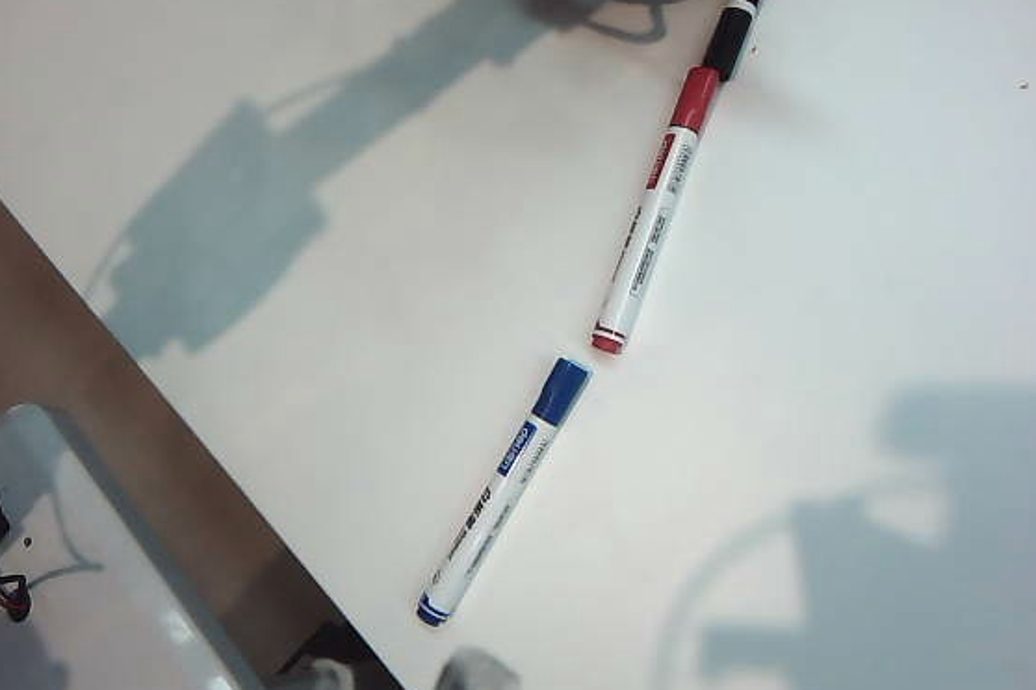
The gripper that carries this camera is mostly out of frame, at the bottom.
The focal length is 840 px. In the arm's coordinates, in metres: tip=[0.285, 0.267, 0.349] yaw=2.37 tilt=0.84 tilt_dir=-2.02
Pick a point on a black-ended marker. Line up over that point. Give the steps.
Black-ended marker: at (734, 25)
Where the gripper would land: (695, 580)
Gap right in the picture ~ 0.031 m
Gap up in the picture ~ 0.259 m
Picture right, in the arm's axes = (cos(yaw), sin(yaw)) = (cos(2.37), sin(2.37)) = (-0.717, 0.697)
Picture up, in the arm's axes = (-sin(yaw), cos(yaw)) = (-0.697, -0.717)
Move = gap right * picture right + gap up * picture up = 0.031 * (-0.717, 0.697) + 0.259 * (-0.697, -0.717) = (-0.203, -0.164) m
Target = tip + move = (0.285, 0.267) + (-0.203, -0.164) = (0.082, 0.103) m
Length of the move = sqrt((-0.203)**2 + (-0.164)**2) = 0.261 m
Lined up before moving (within 0.02 m)? 0.261 >= 0.02, so no
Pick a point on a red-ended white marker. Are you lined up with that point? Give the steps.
Red-ended white marker: at (639, 256)
Where the gripper would land: (695, 580)
Gap right in the picture ~ -0.018 m
Gap up in the picture ~ 0.149 m
Picture right, in the arm's axes = (cos(yaw), sin(yaw)) = (cos(2.37), sin(2.37)) = (-0.717, 0.697)
Picture up, in the arm's axes = (-sin(yaw), cos(yaw)) = (-0.697, -0.717)
Move = gap right * picture right + gap up * picture up = -0.018 * (-0.717, 0.697) + 0.149 * (-0.697, -0.717) = (-0.091, -0.119) m
Target = tip + move = (0.285, 0.267) + (-0.091, -0.119) = (0.194, 0.148) m
Length of the move = sqrt((-0.091)**2 + (-0.119)**2) = 0.150 m
Lined up (within 0.02 m)? 0.150 >= 0.02, so no
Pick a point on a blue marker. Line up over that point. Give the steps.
Blue marker: at (565, 383)
Where the gripper would land: (695, 580)
Gap right in the picture ~ -0.055 m
Gap up in the picture ~ 0.090 m
Picture right, in the arm's axes = (cos(yaw), sin(yaw)) = (cos(2.37), sin(2.37)) = (-0.717, 0.697)
Picture up, in the arm's axes = (-sin(yaw), cos(yaw)) = (-0.697, -0.717)
Move = gap right * picture right + gap up * picture up = -0.055 * (-0.717, 0.697) + 0.090 * (-0.697, -0.717) = (-0.023, -0.103) m
Target = tip + move = (0.285, 0.267) + (-0.023, -0.103) = (0.262, 0.164) m
Length of the move = sqrt((-0.023)**2 + (-0.103)**2) = 0.106 m
Lined up before moving (within 0.02 m)? 0.106 >= 0.02, so no
